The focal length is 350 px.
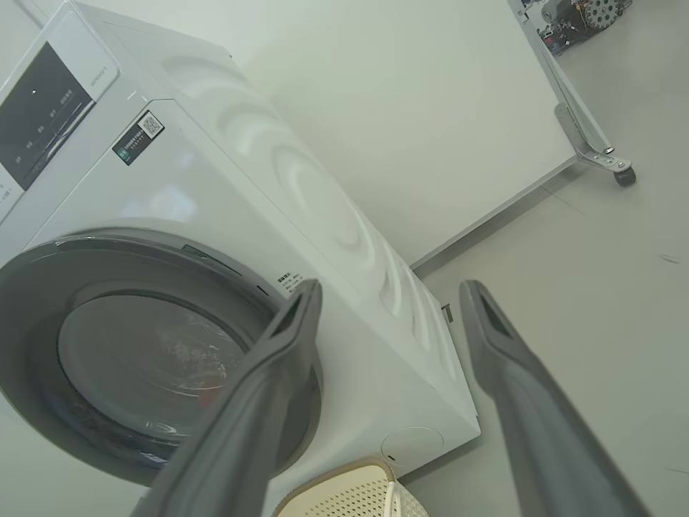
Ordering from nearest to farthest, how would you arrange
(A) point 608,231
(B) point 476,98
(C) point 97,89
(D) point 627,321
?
(C) point 97,89 < (D) point 627,321 < (A) point 608,231 < (B) point 476,98

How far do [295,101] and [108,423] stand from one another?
79.5 cm

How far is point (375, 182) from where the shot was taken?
1.033 meters

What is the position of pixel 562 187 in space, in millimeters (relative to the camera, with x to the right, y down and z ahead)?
(683, -227, 1069)

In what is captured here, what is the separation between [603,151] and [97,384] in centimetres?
134.7

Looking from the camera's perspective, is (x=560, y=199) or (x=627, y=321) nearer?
(x=627, y=321)

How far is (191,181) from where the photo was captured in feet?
1.373

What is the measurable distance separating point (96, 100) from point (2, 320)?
0.321 metres

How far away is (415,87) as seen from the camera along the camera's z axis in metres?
0.919

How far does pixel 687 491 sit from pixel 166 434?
769mm

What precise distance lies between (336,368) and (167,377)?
0.324 metres

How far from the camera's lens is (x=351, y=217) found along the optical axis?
795 mm

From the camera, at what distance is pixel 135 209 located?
43.3 centimetres

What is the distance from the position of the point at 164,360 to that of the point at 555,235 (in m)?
0.954

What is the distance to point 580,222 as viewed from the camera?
885 mm

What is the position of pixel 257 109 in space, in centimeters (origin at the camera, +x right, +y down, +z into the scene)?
(-15.8, -27.3, 69.0)

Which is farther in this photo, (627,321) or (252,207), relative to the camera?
(627,321)

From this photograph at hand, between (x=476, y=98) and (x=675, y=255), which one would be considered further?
(x=476, y=98)

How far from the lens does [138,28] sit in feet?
1.523

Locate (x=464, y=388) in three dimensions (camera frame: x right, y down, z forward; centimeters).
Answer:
(24.0, 26.1, 67.4)

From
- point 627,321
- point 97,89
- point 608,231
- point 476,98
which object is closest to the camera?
point 97,89

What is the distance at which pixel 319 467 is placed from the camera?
62.1 centimetres

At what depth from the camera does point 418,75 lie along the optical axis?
0.905m
